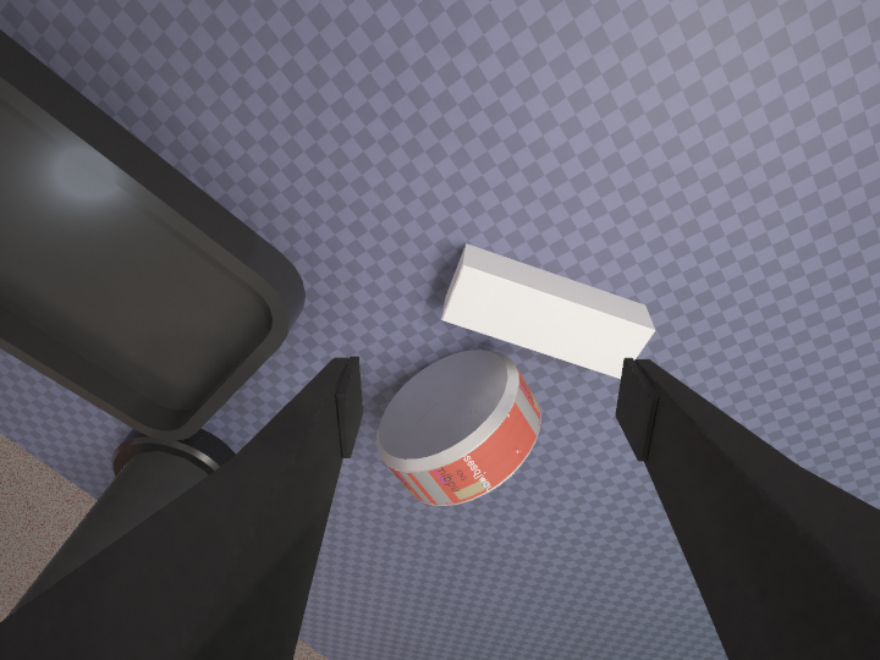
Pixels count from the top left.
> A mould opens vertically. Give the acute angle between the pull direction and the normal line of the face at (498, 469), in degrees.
32 deg
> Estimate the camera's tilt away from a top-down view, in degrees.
35 deg
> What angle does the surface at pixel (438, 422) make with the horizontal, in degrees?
90 deg
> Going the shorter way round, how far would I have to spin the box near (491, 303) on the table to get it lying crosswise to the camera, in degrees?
18 deg
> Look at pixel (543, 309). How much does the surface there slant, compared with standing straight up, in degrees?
90 deg
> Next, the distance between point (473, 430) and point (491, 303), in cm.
6 cm
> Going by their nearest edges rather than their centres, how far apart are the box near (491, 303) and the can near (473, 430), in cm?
1 cm
